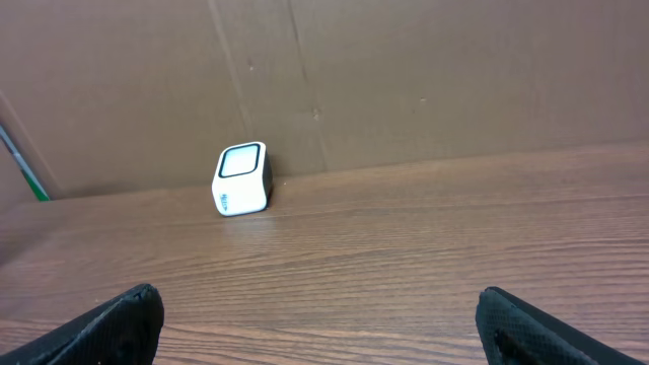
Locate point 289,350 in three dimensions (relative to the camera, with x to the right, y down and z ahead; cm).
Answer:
(-2.9, 15.5, 30.1)

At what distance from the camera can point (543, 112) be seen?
0.529 meters

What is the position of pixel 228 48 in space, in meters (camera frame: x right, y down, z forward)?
(-0.169, -0.242, 0.597)

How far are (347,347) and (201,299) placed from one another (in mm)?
192

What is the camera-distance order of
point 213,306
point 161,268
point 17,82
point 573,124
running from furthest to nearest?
point 17,82 > point 573,124 > point 161,268 > point 213,306

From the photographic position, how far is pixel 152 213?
25.80 inches

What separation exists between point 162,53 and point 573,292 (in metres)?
0.721

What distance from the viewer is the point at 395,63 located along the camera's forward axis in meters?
0.545

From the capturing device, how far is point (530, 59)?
1.640ft

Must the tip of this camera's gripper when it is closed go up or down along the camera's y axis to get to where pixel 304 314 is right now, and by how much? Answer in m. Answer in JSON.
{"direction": "down", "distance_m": 0.102}

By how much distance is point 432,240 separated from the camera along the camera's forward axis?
1.308ft

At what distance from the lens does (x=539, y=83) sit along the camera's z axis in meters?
0.512

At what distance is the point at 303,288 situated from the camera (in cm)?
37.0

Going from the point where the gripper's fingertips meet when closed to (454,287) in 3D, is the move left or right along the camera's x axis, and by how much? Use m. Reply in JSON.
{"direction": "right", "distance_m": 0.133}

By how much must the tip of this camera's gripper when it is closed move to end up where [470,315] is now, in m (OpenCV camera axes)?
(0.133, 0.086, 0.198)

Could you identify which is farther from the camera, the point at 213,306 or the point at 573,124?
the point at 573,124

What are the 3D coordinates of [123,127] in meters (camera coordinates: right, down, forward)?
(-0.447, -0.122, 0.736)

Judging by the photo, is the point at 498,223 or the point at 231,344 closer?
the point at 231,344

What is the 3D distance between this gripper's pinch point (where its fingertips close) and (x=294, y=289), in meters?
0.292

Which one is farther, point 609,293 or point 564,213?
point 564,213

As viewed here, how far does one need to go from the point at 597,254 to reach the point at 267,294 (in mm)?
345

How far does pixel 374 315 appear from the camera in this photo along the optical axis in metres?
0.316

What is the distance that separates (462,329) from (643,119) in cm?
48.8

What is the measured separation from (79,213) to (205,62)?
465 mm

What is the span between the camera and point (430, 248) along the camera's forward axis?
386 mm

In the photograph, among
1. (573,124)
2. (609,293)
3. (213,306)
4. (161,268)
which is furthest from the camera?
(573,124)

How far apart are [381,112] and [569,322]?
1.346 feet
